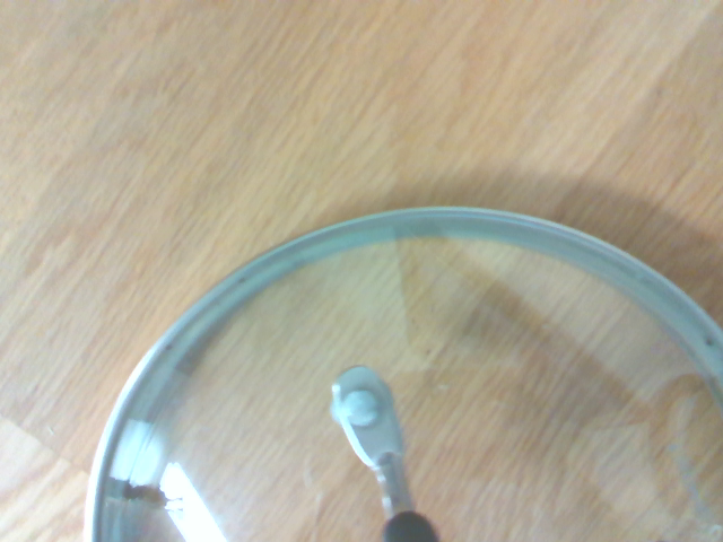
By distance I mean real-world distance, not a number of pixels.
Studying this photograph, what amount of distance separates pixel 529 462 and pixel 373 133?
9.2 cm

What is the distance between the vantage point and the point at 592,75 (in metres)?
0.164

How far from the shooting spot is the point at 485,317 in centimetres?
17.1

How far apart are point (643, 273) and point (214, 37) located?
0.387 ft

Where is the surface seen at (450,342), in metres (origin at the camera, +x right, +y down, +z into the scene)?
(0.022, 0.020, 0.172)

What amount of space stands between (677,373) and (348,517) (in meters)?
0.090

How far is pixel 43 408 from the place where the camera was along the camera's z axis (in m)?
0.176

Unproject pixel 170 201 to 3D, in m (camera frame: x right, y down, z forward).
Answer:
(-0.047, -0.015, 0.168)

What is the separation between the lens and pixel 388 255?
169mm

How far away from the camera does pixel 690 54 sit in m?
0.163

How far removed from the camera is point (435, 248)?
16.9cm

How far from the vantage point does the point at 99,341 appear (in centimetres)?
17.3

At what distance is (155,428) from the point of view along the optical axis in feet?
0.574

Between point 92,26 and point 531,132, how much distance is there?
0.107 metres

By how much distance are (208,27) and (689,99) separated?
0.379 ft

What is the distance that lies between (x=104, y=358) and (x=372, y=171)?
0.082 meters

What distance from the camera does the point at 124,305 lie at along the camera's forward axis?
0.172 meters

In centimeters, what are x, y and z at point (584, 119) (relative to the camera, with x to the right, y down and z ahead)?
(5.3, -3.5, 16.5)
